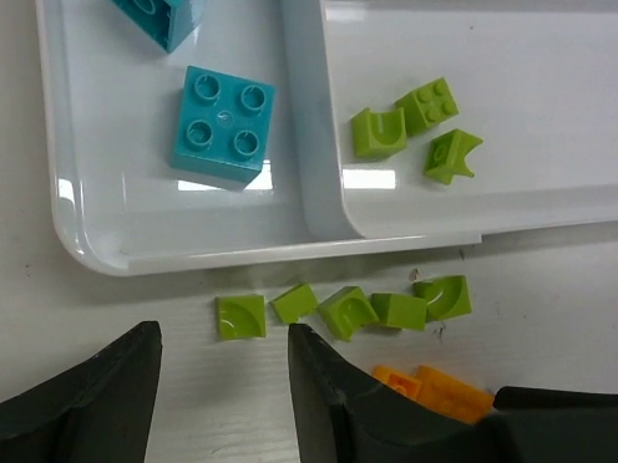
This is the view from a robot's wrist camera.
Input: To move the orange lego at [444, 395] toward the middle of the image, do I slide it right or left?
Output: Left.
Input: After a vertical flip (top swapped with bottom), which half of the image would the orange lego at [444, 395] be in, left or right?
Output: Right.
